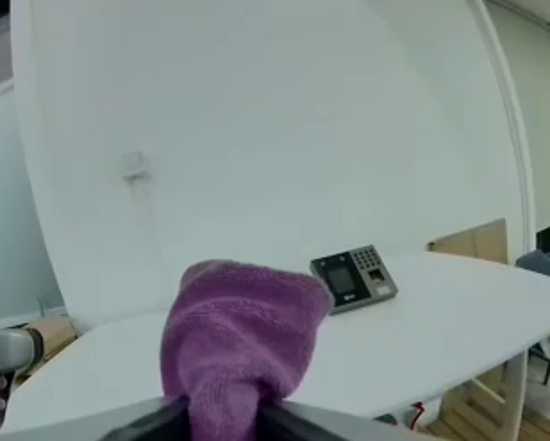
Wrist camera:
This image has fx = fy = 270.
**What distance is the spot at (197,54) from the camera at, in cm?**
90 cm.

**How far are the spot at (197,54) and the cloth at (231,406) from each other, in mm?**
1085 mm.

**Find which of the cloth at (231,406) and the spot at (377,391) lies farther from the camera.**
The spot at (377,391).

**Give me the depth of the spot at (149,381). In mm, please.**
406 mm.

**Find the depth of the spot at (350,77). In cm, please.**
107 cm.

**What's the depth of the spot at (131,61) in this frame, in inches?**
33 in.

